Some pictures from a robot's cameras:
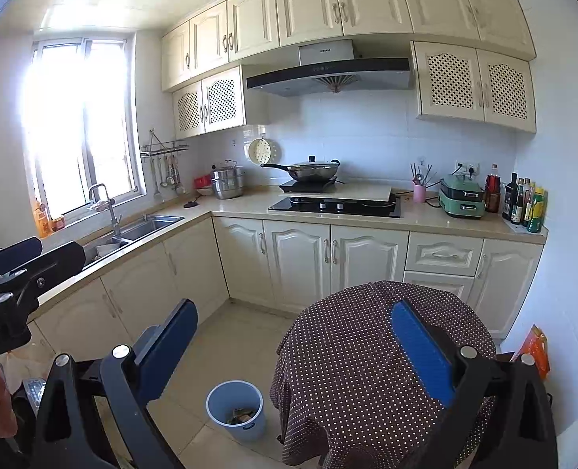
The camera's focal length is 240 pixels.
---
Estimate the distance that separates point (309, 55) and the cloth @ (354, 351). About 1.406 m
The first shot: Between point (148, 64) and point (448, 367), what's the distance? About 2.252 m
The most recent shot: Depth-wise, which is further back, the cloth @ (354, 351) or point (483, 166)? Point (483, 166)
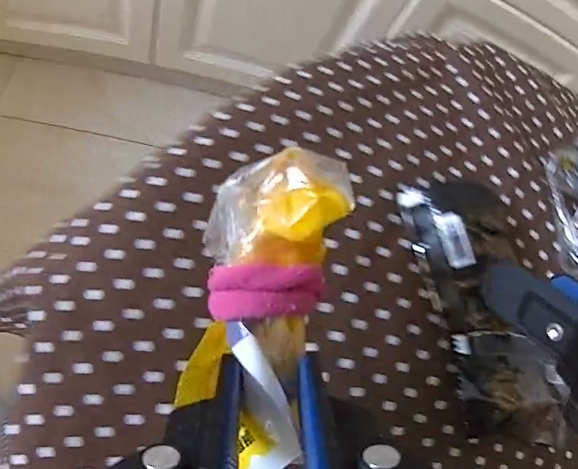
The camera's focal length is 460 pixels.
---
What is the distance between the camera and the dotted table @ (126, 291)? About 0.161 m
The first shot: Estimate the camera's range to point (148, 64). About 1.356 m
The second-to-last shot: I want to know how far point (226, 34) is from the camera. About 1.163 m
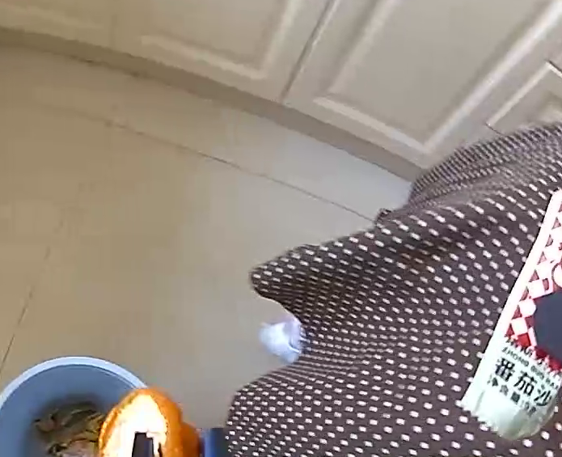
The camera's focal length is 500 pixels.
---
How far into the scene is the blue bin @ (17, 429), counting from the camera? About 0.597 m
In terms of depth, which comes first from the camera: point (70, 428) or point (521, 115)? Point (70, 428)
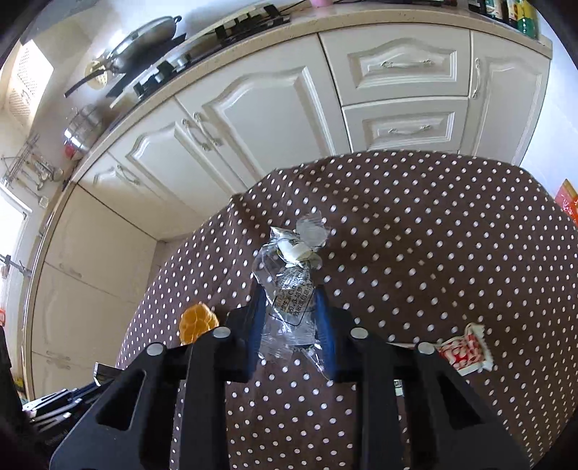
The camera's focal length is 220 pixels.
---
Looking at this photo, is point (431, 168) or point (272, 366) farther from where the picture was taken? Point (431, 168)
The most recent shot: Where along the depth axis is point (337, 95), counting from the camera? About 0.486 m
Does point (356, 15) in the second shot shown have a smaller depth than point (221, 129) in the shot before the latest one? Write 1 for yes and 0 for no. 1
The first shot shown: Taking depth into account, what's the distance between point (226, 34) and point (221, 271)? About 1.677 m
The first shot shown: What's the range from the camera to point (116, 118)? About 1.351 m
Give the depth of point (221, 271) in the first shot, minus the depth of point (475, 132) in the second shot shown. 1.489 m
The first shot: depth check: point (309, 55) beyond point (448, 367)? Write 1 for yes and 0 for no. 1
